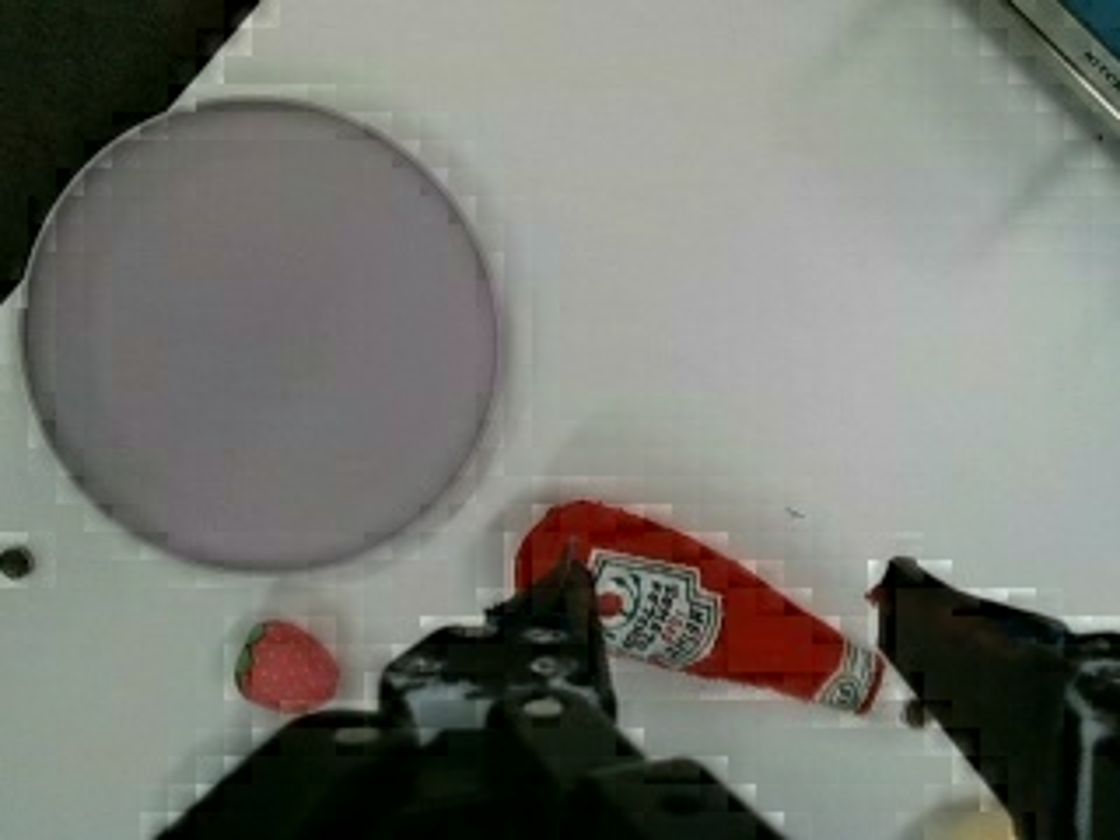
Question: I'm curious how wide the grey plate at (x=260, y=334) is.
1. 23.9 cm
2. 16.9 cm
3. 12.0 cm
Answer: 1

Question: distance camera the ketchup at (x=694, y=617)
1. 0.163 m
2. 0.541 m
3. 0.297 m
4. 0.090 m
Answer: 2

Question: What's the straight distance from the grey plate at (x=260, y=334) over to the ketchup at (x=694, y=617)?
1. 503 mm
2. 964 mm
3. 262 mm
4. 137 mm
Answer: 3

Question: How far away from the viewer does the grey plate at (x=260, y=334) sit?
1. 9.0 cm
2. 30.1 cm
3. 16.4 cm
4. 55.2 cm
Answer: 4

